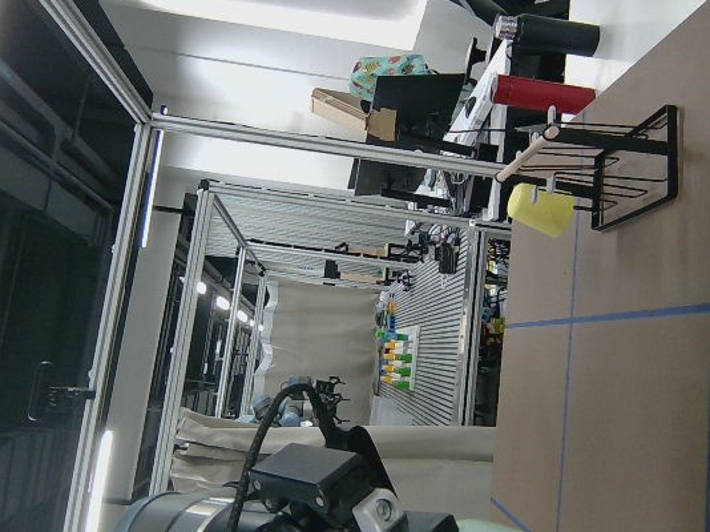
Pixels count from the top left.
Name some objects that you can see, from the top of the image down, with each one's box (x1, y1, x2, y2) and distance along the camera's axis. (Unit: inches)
1. red cylinder: [492, 74, 596, 114], 53.9 in
2. black wire rack: [509, 105, 678, 230], 37.7 in
3. yellow cup: [507, 184, 574, 238], 37.6 in

